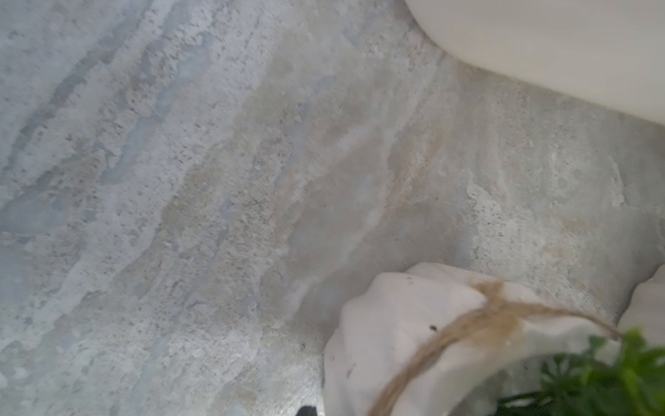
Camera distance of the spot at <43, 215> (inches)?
About 5.2in from the camera.
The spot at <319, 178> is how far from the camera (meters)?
I'd say 0.142m.
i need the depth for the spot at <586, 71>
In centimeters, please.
That's 12.0cm.
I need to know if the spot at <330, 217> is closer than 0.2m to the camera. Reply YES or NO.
YES.
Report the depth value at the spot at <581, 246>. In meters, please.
It's about 0.154m away.
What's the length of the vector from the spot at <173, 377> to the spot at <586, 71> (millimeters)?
Somewhere around 196mm.
